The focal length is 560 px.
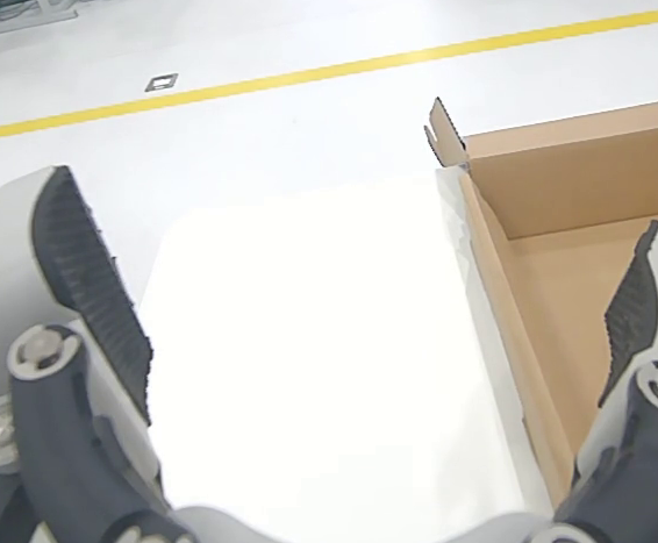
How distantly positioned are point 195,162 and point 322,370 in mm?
1590

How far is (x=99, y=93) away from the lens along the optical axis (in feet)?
7.673

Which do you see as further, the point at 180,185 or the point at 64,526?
the point at 180,185

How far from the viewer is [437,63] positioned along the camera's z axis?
6.366 feet

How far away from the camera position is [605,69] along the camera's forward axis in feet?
5.626

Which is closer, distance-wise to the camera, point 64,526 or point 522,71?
point 64,526

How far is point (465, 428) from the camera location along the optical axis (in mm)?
321

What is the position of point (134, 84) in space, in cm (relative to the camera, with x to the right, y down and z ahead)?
(-83.9, -79.9, 233.5)

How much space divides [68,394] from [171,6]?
3260 mm

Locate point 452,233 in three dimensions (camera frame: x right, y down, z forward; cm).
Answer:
(9.4, -2.9, 42.0)

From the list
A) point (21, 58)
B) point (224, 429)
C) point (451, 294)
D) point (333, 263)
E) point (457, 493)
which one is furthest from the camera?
point (21, 58)

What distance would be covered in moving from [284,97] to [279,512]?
1855mm

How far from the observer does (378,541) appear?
29.0cm

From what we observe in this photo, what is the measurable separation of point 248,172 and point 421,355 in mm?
1465

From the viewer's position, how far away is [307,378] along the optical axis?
36.3 centimetres

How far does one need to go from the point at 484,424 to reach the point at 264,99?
6.132 feet

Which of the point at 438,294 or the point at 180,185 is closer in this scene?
the point at 438,294

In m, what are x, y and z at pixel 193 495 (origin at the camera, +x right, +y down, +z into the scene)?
(-0.074, 0.123, 0.326)

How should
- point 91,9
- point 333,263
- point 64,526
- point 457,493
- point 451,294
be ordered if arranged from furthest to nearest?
point 91,9 → point 333,263 → point 451,294 → point 457,493 → point 64,526

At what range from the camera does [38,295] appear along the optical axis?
0.086 m

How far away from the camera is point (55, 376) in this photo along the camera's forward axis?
79 millimetres

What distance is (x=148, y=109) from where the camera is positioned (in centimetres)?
214.9

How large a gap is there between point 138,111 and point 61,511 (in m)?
2.296
